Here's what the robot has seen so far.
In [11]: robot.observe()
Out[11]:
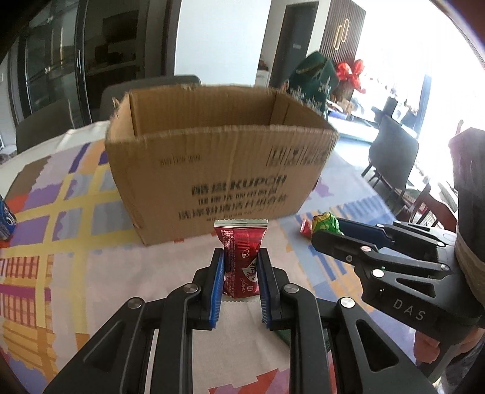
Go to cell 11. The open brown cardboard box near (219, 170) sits 15.9 centimetres from the camera.
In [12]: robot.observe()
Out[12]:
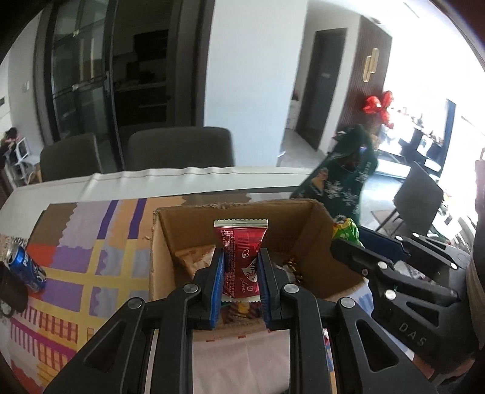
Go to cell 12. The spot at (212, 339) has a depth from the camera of 23.2 centimetres.
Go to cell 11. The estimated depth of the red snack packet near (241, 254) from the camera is 10.9 centimetres.
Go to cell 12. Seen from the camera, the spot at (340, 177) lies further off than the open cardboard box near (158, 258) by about 11.9 centimetres.
